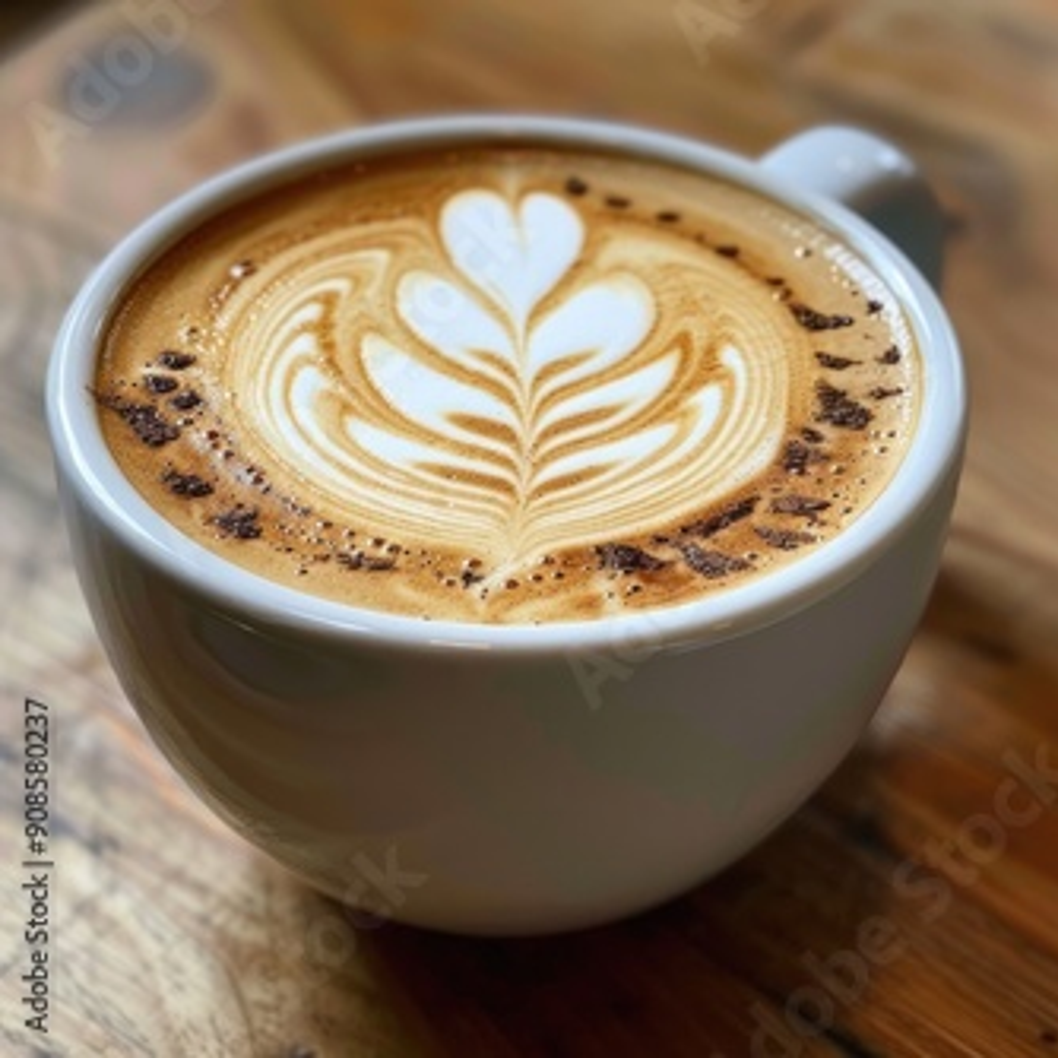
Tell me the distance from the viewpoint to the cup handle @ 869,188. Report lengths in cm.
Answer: 39.7 cm
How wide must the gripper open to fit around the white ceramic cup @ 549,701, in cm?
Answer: 9.4 cm
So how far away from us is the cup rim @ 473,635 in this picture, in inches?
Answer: 12.2 in
